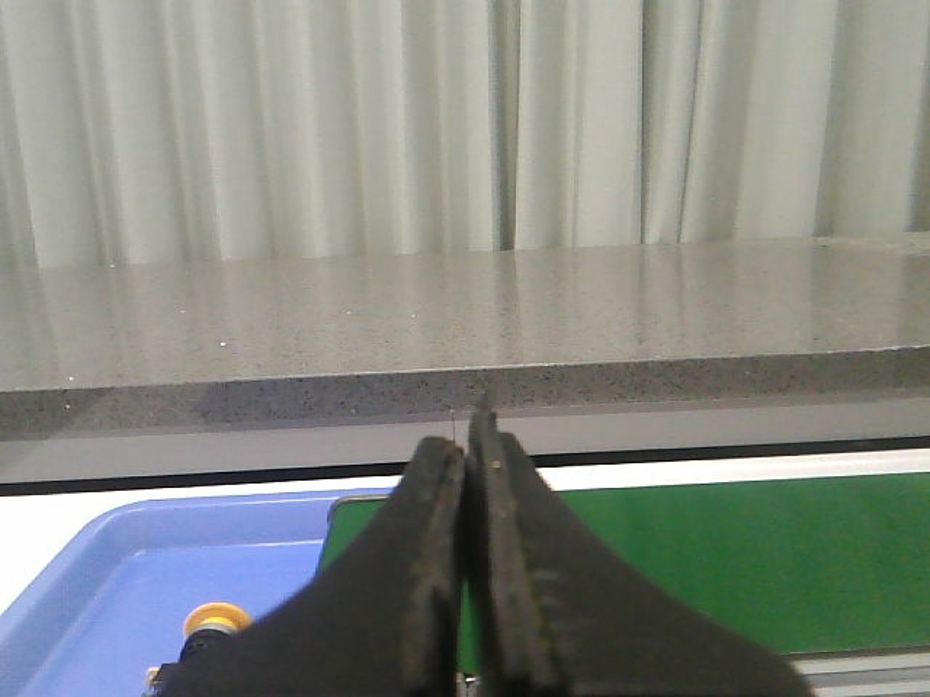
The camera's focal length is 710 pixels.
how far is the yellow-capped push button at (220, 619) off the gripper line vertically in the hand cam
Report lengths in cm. 21.6 down
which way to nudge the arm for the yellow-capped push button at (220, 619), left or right left
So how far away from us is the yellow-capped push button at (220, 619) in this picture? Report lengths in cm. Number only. 38.9
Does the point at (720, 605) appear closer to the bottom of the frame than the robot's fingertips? yes
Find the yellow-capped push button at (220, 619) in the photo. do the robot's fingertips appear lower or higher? higher
